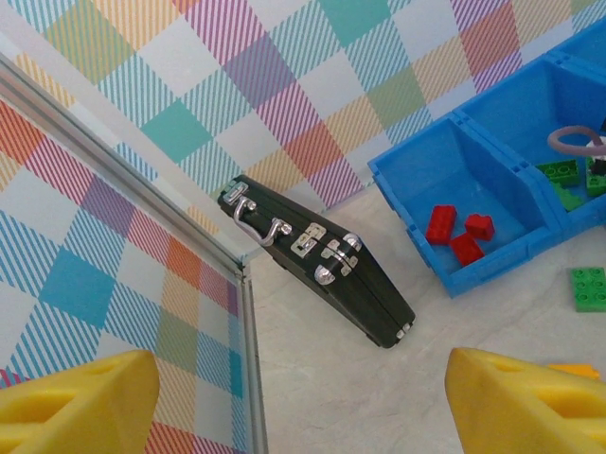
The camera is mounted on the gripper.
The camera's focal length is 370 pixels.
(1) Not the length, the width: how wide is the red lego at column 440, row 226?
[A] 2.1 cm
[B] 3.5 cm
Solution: B
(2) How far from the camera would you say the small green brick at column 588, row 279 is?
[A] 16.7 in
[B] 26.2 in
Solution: A
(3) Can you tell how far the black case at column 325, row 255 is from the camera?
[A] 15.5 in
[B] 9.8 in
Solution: A
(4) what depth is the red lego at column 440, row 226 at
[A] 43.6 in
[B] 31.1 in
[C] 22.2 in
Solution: C
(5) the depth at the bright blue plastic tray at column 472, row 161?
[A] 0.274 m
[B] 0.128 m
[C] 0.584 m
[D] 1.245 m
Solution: C
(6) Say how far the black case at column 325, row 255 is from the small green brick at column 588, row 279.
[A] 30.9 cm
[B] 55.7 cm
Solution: A
